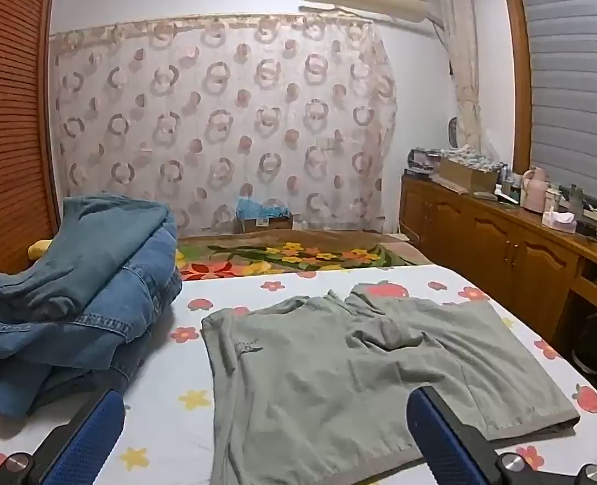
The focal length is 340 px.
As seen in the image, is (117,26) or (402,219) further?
(402,219)

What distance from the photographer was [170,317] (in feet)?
1.315

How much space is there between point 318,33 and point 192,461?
2.323 m

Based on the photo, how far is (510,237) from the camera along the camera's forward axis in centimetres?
140.8

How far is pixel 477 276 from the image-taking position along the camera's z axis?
63.91 inches

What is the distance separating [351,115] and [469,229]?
1.027 m

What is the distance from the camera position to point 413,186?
219.4cm

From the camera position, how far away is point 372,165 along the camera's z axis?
2.228 m

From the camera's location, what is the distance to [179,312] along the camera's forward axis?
0.411 meters

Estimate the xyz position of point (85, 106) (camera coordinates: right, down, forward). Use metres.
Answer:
(-1.288, -0.921, 1.738)

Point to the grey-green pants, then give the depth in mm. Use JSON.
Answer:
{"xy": [345, 395], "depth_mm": 276}

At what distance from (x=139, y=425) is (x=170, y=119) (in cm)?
201.4

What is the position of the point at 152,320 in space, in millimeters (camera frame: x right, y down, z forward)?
(-143, 74, 310)

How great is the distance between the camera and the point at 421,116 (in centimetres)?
221.6

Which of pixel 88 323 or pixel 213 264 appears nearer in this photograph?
pixel 88 323

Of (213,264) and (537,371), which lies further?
(213,264)

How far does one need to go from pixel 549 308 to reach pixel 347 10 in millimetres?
2086

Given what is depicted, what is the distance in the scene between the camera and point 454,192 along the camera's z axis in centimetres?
180.1
